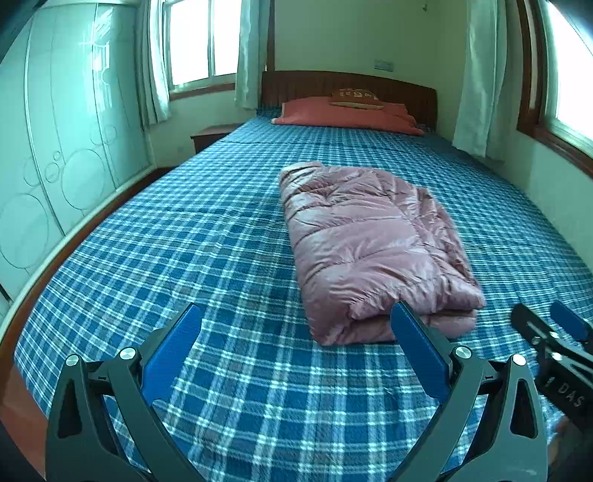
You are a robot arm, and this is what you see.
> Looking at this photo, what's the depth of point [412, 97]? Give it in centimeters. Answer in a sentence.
Point [412, 97] has a depth from the camera of 148.0 cm.
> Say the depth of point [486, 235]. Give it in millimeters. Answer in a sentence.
The camera sees point [486, 235] at a depth of 418 mm.
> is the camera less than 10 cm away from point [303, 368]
no
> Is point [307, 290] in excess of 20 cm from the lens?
yes
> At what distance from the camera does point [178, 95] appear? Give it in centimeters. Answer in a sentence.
The camera is separated from point [178, 95] by 173.1 cm.
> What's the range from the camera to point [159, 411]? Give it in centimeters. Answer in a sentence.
The estimated depth of point [159, 411] from the camera is 16.1 cm.
